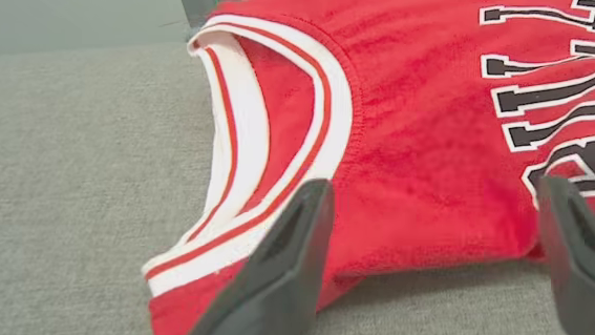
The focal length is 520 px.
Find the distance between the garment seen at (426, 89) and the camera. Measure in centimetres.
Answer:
20.5 cm
